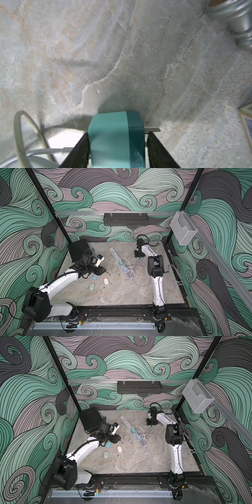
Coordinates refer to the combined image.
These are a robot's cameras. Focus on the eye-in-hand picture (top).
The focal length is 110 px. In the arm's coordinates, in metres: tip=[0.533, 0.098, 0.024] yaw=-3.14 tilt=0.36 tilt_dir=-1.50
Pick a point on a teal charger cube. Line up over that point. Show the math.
Teal charger cube: pixel (109, 140)
Spot straight below the gripper: (116, 138)
Offset right in the picture ≈ -0.006 m
Offset up in the picture ≈ 0.006 m
Picture right, in the arm's axes = (cos(yaw), sin(yaw)) = (cos(-3.14), sin(-3.14)) = (-1.000, -0.002)
Picture up, in the arm's axes = (-sin(yaw), cos(yaw)) = (0.002, -1.000)
Move = offset right × picture right + offset up × picture up = -0.006 × (-1.000, -0.002) + 0.006 × (0.002, -1.000) = (0.006, -0.006) m
Target = tip + move = (0.533, 0.098) + (0.006, -0.006) = (0.539, 0.092) m
Length of the move = √(0.006² + (-0.006)²) = 0.008 m
Lined up to begin with (within 0.02 m)? 0.008 < 0.02, so yes
